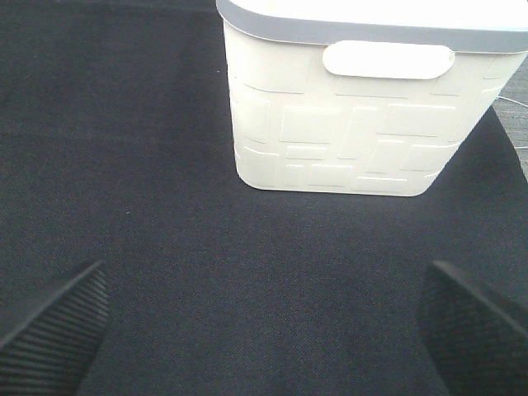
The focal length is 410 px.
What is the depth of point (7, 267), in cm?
35.2
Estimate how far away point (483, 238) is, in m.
0.40
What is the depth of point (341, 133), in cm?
34.8
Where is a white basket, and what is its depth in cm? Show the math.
Location: (355, 124)
Endpoints: (230, 98), (495, 98)
Span in pixels = 495 - 230 = 265 px
Actual span ≈ 20.4 cm
Distance = focal length · actual span / span in pixels = 410 · 20.4 / 265 = 31.6 cm
